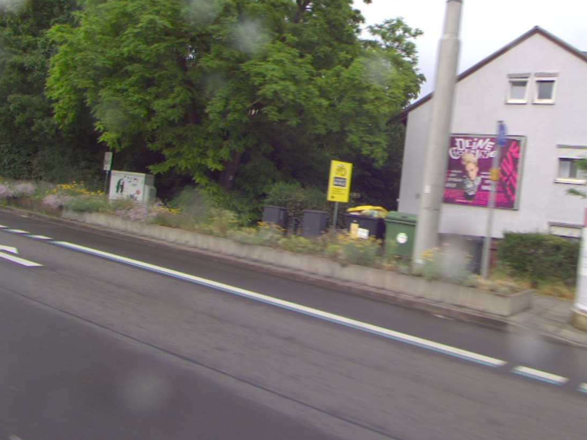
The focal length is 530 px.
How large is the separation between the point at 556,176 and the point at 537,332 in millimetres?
12112

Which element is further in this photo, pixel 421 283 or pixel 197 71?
pixel 197 71

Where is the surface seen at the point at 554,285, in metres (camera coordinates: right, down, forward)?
(6.17, 1.50, 11.90)

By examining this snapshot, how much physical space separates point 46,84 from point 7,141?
5.91 metres

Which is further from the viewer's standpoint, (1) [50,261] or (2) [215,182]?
(2) [215,182]

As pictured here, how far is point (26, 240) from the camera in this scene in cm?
1182

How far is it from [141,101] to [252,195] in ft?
20.7

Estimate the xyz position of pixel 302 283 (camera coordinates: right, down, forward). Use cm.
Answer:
(21, 121, 1051)

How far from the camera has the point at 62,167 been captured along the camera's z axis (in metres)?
25.3

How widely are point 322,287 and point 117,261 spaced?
3893 mm

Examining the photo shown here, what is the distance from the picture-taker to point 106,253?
1134cm

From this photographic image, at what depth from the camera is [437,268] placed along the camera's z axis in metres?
9.56

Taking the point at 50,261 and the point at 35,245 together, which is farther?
the point at 35,245

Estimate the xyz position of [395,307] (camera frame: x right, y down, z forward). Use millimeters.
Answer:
(1760, 1458, 8965)

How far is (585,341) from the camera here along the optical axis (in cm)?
755

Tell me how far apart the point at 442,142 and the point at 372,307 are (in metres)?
3.80

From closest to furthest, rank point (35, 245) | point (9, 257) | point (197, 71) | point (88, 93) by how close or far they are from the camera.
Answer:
point (9, 257), point (35, 245), point (197, 71), point (88, 93)

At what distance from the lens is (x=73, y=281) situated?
315 inches

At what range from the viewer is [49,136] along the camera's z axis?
75.1 ft

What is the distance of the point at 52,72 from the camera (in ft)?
70.5

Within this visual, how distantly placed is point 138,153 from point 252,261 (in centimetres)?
1306

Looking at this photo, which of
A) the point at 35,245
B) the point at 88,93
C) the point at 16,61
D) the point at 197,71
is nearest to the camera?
the point at 35,245

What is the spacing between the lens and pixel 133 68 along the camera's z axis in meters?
21.9
